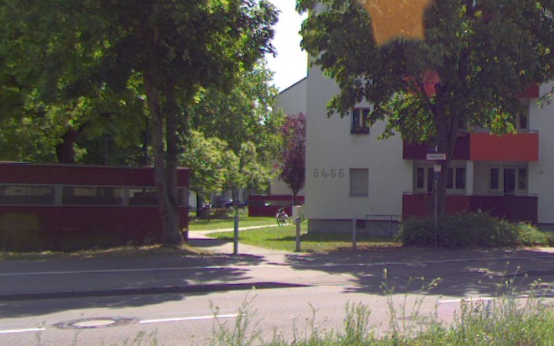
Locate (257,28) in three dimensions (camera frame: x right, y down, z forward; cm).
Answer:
(-42, -367, 1896)

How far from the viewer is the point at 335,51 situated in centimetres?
2021

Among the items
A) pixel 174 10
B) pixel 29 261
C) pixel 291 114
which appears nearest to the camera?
pixel 29 261

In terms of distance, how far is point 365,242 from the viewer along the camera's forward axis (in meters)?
17.4

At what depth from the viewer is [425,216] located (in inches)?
771

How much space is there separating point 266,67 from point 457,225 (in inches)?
2017

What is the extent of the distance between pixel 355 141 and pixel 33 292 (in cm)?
2241

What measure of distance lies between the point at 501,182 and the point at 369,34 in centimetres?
1402

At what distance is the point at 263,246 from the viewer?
52.1 feet

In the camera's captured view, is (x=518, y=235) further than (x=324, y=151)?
No

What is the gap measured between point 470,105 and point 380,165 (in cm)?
1109

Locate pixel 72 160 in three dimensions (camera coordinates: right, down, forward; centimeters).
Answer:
(-514, -29, 1976)

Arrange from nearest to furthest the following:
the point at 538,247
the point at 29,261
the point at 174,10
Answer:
the point at 29,261
the point at 174,10
the point at 538,247

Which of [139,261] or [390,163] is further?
[390,163]

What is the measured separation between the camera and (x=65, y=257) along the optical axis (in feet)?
43.9

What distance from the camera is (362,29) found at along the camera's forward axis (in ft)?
64.7

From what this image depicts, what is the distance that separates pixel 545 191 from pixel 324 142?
1006 cm

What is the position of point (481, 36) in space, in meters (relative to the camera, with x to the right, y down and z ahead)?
(5.47, -3.56, 18.10)

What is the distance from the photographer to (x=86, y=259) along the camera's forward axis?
13167mm

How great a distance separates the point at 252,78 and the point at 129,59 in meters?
49.6

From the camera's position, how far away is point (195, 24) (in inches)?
739

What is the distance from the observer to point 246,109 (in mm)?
66174
